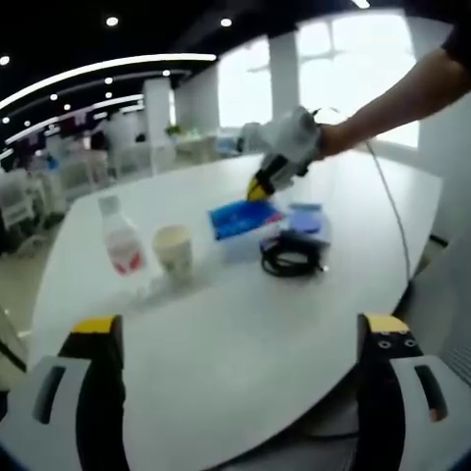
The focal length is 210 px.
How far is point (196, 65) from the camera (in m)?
4.135
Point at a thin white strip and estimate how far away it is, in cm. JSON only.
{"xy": [205, 56], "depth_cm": 332.8}
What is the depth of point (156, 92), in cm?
443.5
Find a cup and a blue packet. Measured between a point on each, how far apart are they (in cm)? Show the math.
Cup: pixel (173, 240), depth ≈ 32.8 cm
Blue packet: pixel (235, 218), depth ≈ 38.9 cm
Difference in the image plane ≈ 10.9 cm
Depth difference = 38.9 − 32.8 = 6.1 cm
Total distance = √(difference in the image plane² + depth difference²) = √(10.9² + 6.1²) = 12.5 cm
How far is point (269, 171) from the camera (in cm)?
34.5
